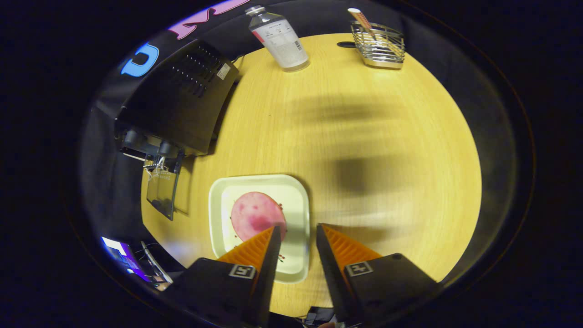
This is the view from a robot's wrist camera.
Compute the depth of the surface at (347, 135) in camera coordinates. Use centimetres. Roughly 16.4 cm
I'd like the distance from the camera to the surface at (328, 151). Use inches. Roughly 6.6 in
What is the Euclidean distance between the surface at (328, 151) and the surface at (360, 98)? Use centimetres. Roughly 10.1 cm
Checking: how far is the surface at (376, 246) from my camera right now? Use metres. Roughly 0.125 m
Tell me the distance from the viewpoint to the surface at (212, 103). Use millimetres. Roughly 215 mm
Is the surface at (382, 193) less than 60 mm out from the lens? No
